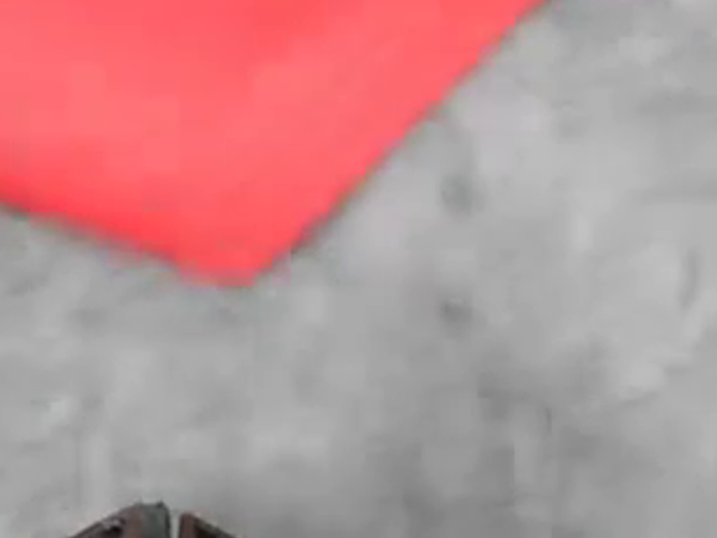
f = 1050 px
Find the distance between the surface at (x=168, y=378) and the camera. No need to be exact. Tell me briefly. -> About 169 millimetres.
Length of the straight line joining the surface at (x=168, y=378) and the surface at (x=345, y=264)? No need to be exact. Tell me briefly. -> Roughly 39 millimetres in a straight line.
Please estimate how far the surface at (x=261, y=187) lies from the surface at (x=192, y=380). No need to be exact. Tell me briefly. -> 35 millimetres or so.
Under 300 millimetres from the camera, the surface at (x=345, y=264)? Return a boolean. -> true
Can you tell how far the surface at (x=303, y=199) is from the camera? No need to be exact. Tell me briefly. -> 185 millimetres from the camera.
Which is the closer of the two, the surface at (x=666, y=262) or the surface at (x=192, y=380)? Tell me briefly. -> It's the surface at (x=192, y=380).
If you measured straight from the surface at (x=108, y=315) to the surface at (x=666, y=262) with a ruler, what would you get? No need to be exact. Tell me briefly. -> I'd say 109 millimetres.
